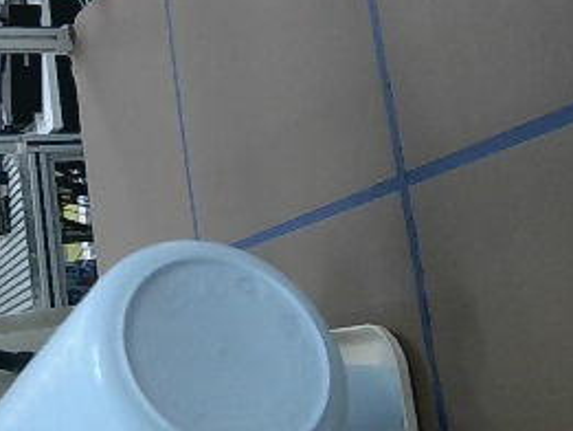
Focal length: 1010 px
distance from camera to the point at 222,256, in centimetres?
41.1 cm or so.
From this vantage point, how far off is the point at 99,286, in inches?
15.3 in or so.
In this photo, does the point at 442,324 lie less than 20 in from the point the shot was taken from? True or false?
False.
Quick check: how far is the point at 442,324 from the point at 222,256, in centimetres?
roughly 30.6 cm
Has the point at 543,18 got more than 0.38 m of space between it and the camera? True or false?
True.
